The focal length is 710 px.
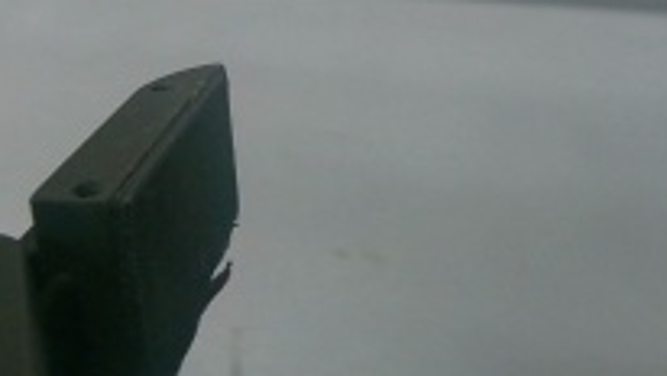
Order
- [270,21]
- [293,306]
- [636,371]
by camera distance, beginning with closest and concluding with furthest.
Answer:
[636,371], [293,306], [270,21]

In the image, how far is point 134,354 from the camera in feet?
0.252

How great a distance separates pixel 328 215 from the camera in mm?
164

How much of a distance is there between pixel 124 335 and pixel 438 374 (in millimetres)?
79

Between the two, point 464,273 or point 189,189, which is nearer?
point 189,189

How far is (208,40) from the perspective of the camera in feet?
0.669

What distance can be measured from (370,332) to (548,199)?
1.93 inches

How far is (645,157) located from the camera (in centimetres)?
15.6

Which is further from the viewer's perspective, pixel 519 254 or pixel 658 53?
pixel 658 53

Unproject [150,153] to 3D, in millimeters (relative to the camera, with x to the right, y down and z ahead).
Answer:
(-20, -4, 79)

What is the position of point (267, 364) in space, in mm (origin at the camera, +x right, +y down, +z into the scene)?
(-13, 35, 148)

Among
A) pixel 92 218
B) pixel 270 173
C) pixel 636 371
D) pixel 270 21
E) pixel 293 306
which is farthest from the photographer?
pixel 270 21

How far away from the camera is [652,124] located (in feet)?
0.527

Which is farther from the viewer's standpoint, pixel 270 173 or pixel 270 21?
pixel 270 21

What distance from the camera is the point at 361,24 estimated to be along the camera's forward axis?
19.7cm

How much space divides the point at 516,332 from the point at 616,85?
2.75 inches

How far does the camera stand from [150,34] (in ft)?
0.689

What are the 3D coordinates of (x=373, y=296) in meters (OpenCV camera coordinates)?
(0.009, 0.022, 0.151)

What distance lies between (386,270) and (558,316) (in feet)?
0.121

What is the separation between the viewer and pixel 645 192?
0.496 ft

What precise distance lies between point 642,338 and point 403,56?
3.67 inches

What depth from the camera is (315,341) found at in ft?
0.486

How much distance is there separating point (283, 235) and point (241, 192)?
0.019m
